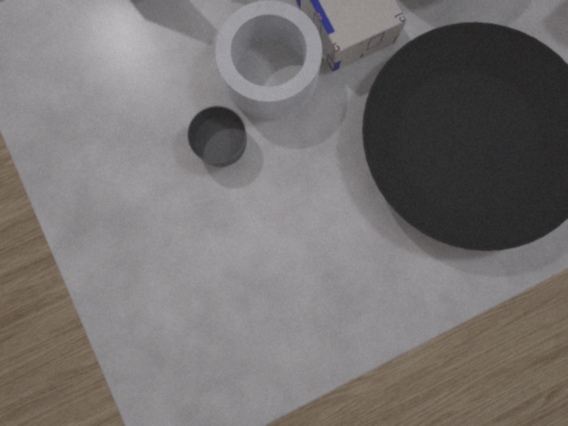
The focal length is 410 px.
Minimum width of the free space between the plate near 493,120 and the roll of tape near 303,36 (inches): 2
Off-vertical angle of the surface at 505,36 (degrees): 53
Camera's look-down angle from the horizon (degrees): 83
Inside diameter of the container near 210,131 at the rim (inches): 2
